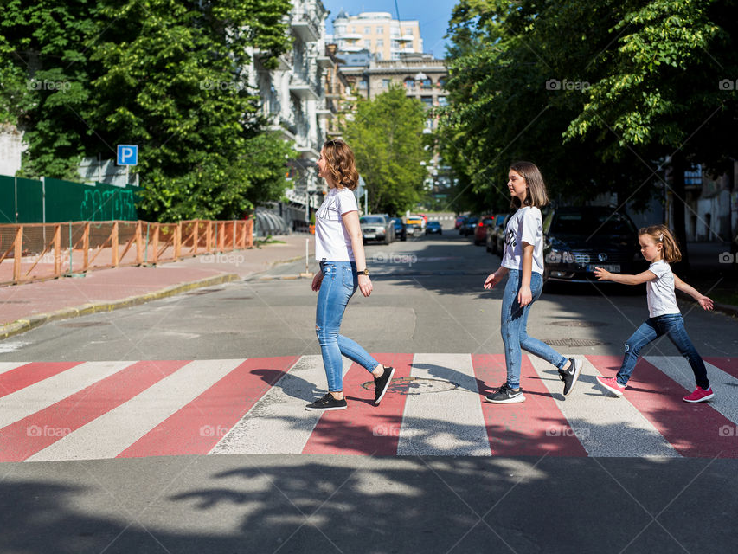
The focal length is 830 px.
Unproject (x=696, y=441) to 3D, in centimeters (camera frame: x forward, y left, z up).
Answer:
(530, -209, -105)

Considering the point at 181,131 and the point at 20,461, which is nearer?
the point at 20,461

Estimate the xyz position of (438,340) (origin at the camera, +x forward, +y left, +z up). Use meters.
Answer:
(9.84, -0.82, -0.75)

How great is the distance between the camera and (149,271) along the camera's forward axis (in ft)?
70.8

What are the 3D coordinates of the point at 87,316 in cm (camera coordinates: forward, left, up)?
(1294, 435, -61)

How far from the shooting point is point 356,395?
6.83 m

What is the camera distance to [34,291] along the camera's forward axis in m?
15.6

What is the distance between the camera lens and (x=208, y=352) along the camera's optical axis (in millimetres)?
9129

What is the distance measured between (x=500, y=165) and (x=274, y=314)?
33.9 ft

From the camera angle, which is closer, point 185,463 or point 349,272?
point 185,463

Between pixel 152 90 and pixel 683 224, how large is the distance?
19.7 meters

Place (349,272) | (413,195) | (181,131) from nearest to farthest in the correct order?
(349,272)
(181,131)
(413,195)

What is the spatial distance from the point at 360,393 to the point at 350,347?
0.79 m

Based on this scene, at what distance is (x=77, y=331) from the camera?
11.2 m

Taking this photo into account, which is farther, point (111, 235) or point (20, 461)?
point (111, 235)

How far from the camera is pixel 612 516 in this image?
397 cm

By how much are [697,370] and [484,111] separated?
1445 cm

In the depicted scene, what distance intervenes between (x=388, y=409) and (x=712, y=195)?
121 feet

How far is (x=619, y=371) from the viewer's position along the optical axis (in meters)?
6.67

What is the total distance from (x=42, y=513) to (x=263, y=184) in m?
31.9

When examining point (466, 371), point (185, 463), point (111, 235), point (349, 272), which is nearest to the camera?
point (185, 463)

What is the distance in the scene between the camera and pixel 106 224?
839 inches

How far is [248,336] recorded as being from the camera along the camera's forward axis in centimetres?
1037
